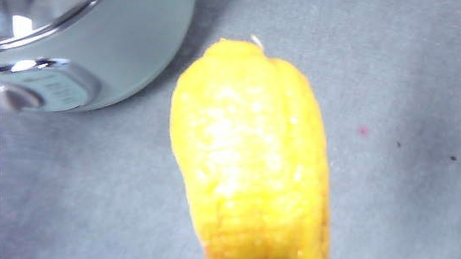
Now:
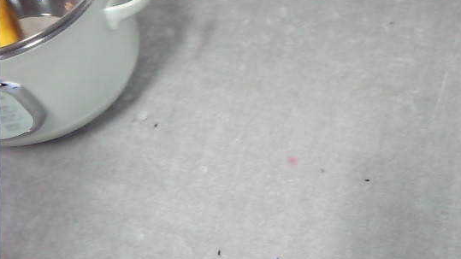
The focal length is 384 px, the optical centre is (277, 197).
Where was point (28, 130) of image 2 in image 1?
[83, 103]
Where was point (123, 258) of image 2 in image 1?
[182, 230]
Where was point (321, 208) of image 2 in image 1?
[392, 189]
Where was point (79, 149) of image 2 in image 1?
[139, 112]
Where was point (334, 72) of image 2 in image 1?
[430, 13]
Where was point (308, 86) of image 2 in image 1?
[393, 34]
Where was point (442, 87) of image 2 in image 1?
out of view
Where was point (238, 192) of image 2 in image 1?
hidden
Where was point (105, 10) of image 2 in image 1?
out of view
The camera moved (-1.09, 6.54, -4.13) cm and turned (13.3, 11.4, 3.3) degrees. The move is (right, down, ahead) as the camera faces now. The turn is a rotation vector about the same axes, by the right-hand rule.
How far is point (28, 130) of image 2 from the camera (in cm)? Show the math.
Match in image 1: (83, 103)
Lens distortion: small
Corrected for the turn = (83, 103) rotated by (-13.3, -11.4, -3.3) degrees = (-21, 203)
Shift in y = 203 − 130 = 73 px
Pixels from centre = 203 − 197 = 6 px
Depth = (focal length × move down − pixels from centre × move ahead) ÷ shift = (384 × 6.54 − 6 × (-4.13)) ÷ 73 = (2511.36 − (-24.78)) ÷ 73 = 2536.14 ÷ 73 = 34.7 cm
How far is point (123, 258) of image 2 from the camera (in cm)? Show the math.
Match in image 1: (182, 230)
Lens distortion: small
Corrected for the turn = (182, 230) rotated by (-13.3, -11.4, -3.3) degrees = (93, 339)
Shift in y = 339 − 258 = 81 px
Pixels from centre = 339 − 197 = 142 px
Depth = (focal length × move down − pixels from centre × move ahead) ÷ shift = (384 × 6.54 − 142 × (-4.13)) ÷ 81 = (2511.36 − (-586.46)) ÷ 81 = 3097.82 ÷ 81 = 38.2 cm
